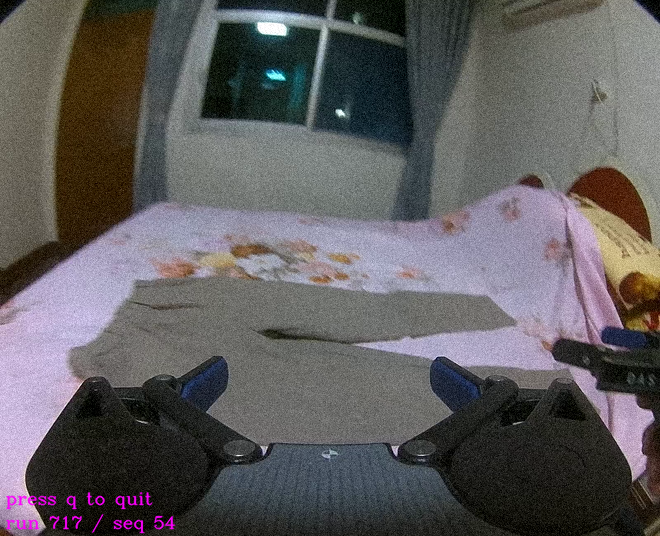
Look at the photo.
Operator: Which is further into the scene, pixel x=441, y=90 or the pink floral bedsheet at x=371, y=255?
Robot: pixel x=441, y=90
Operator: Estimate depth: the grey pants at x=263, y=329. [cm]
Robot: 52
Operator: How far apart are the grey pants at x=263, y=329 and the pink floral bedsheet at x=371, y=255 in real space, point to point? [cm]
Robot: 58
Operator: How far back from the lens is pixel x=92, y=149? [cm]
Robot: 155
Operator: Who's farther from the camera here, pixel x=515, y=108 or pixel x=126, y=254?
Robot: pixel x=515, y=108
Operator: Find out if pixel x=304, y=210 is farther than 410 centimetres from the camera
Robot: No.
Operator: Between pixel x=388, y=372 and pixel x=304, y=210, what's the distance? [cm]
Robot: 177
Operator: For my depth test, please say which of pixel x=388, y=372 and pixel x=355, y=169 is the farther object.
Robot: pixel x=355, y=169
